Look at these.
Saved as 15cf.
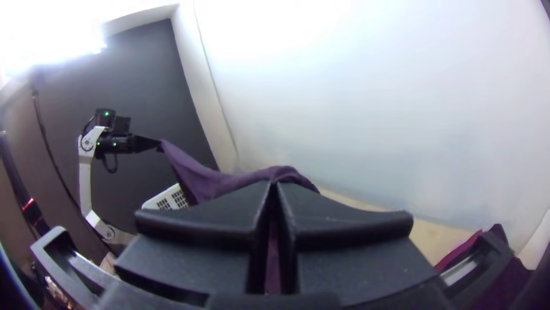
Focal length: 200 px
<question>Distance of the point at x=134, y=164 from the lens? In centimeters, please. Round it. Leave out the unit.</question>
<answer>134</answer>
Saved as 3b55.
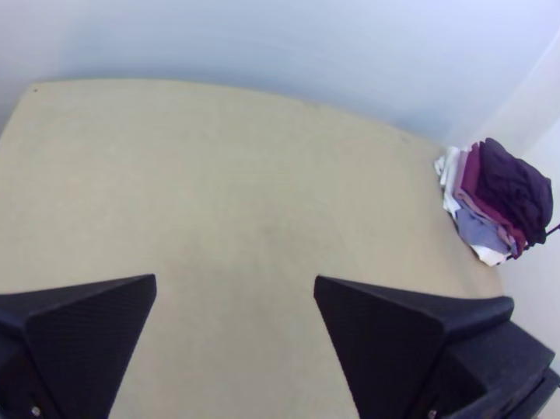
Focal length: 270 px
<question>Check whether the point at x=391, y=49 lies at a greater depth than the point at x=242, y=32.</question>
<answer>yes</answer>
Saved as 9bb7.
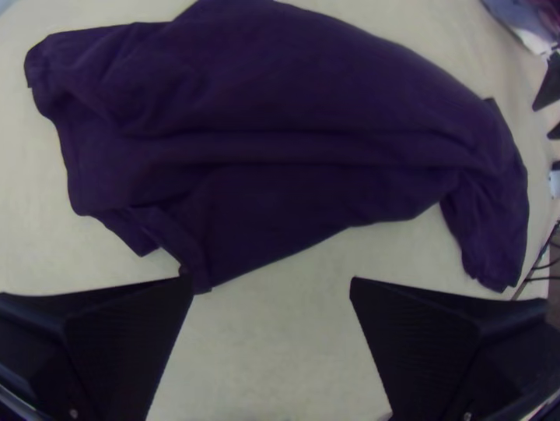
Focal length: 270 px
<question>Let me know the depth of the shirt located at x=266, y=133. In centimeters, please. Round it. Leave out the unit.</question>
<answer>19</answer>
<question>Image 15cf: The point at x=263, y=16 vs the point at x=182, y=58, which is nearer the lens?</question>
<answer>point at x=263, y=16</answer>
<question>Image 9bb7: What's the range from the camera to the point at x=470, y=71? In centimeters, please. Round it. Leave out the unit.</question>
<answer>26</answer>
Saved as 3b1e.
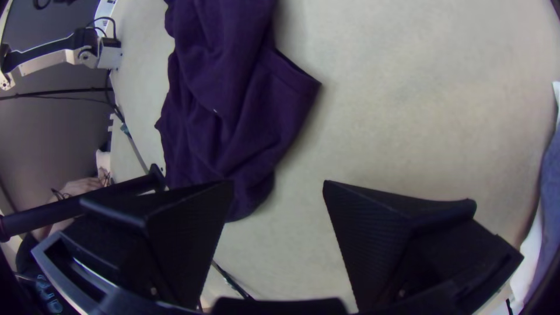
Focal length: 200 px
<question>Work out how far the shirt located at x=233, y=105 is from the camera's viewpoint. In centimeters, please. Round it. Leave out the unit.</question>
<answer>17</answer>
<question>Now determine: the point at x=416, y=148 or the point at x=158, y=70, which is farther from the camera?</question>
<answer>point at x=158, y=70</answer>
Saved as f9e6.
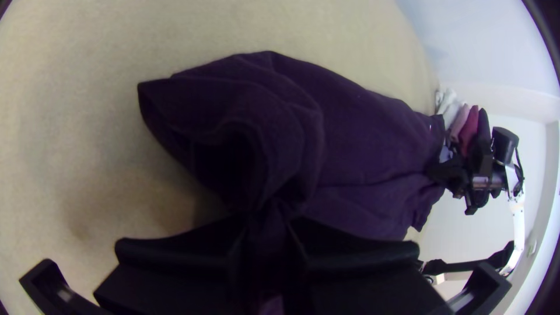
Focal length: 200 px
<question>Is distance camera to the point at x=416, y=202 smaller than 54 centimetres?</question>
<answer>yes</answer>
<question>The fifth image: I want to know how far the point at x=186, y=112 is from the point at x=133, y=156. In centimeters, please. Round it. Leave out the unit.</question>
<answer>3</answer>
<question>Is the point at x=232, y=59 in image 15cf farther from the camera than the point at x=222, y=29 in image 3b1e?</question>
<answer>yes</answer>
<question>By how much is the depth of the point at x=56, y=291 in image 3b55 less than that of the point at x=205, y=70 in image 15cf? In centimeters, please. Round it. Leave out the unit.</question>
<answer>121</answer>
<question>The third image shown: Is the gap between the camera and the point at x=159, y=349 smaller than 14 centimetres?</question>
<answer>yes</answer>
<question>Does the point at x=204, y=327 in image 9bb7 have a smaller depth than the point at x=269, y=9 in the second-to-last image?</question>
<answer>no</answer>
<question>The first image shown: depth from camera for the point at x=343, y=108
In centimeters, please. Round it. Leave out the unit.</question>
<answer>64</answer>
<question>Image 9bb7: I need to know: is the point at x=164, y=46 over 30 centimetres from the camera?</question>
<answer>no</answer>
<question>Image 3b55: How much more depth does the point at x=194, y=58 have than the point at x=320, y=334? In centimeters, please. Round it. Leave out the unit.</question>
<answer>11</answer>
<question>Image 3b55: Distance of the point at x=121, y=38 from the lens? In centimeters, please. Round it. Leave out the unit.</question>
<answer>34</answer>
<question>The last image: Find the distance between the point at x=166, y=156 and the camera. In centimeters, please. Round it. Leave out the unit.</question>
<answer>7</answer>
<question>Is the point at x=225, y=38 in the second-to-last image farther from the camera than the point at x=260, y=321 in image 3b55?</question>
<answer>no</answer>
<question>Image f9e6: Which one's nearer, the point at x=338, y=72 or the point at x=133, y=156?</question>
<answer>point at x=133, y=156</answer>
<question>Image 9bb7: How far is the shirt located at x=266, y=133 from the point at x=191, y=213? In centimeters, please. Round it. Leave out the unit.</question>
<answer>8</answer>
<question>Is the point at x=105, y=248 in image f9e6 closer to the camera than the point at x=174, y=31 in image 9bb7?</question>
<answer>yes</answer>
